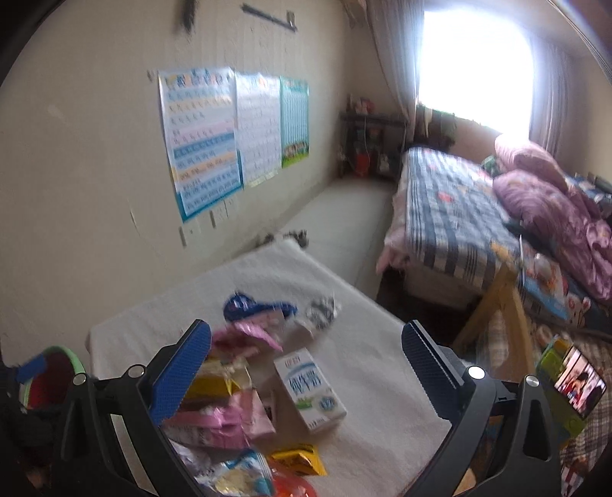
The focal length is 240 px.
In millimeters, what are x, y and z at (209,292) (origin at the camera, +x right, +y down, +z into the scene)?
(-197, 69, 443)

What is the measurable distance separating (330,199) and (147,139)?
1.569 metres

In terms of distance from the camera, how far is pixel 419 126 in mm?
2033

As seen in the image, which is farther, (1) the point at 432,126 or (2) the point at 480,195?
(1) the point at 432,126

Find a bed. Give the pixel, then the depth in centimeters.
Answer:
(459,214), 64.2 centimeters

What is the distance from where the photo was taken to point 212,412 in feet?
0.686

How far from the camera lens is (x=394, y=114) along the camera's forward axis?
2098mm

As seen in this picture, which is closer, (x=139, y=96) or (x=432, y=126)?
(x=139, y=96)

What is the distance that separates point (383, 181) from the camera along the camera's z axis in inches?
93.38

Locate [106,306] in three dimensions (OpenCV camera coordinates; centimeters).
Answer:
(-64.2, 15.5, 54.0)

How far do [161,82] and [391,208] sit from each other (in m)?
1.774

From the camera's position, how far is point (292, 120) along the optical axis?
50.81 inches

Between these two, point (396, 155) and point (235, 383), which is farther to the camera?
point (396, 155)

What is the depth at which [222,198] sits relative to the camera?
96.6 centimetres

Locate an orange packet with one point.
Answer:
[300, 463]

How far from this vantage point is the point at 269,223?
1.397m

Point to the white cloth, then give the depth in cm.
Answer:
(356, 306), 41.5 cm

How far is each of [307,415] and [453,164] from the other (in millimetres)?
1791

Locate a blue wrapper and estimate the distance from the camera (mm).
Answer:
(249, 306), 364 mm

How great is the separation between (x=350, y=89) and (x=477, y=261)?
2526 mm

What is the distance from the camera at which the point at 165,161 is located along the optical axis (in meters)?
0.643

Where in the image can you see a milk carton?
[310,386]
